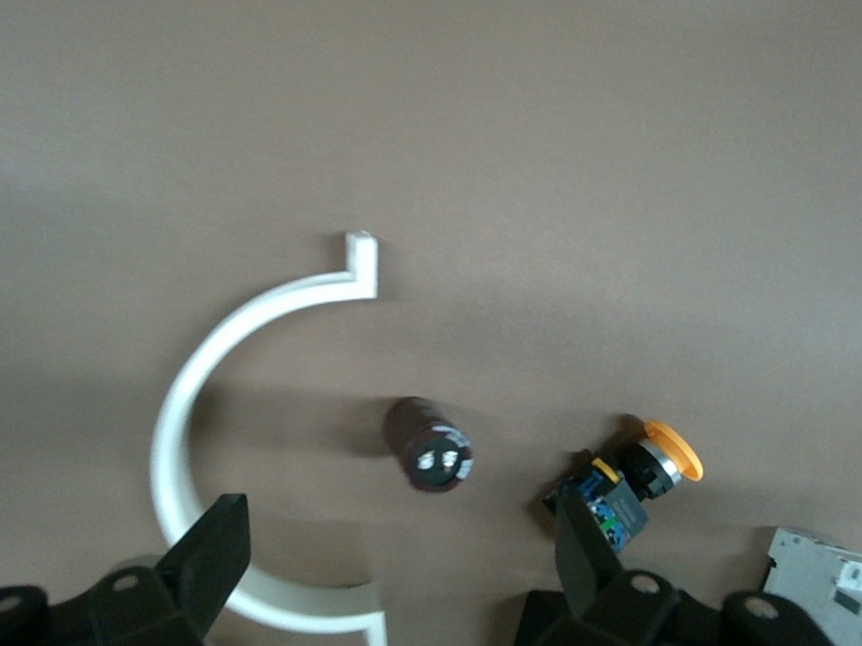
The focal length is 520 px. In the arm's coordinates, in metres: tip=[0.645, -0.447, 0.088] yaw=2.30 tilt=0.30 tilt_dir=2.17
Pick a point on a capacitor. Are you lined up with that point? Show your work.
Capacitor: at (431, 444)
Going straight down, the gripper lands at: (360, 438)
Gap right in the picture ≈ 0.022 m
Gap up in the picture ≈ 0.010 m
Picture right, in the arm's axes = (cos(yaw), sin(yaw)) = (cos(2.30), sin(2.30)) = (-0.666, 0.746)
Picture up, in the arm's axes = (-sin(yaw), cos(yaw)) = (-0.746, -0.666)
Move = gap right * picture right + gap up * picture up = 0.022 * (-0.666, 0.746) + 0.010 * (-0.746, -0.666) = (-0.022, 0.010) m
Target = tip + move = (0.645, -0.447) + (-0.022, 0.010) = (0.623, -0.437) m
Distance to move = sqrt((-0.022)^2 + 0.010^2) = 0.024 m
Lined up (within 0.02 m)? 0.024 >= 0.02, so no
